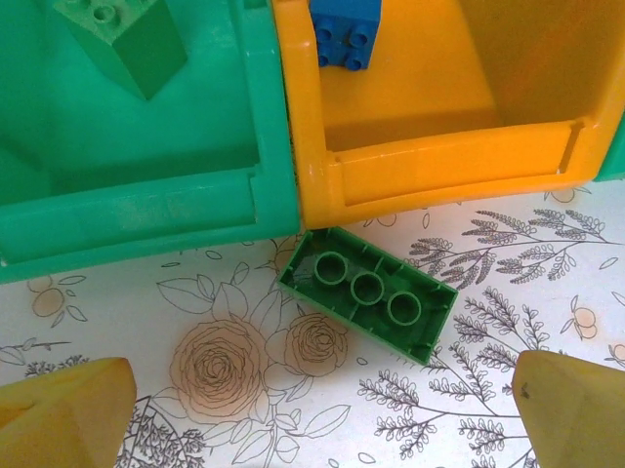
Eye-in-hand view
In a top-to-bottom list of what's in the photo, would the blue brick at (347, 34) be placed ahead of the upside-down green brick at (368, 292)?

Yes

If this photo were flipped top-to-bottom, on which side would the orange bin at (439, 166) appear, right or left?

Right

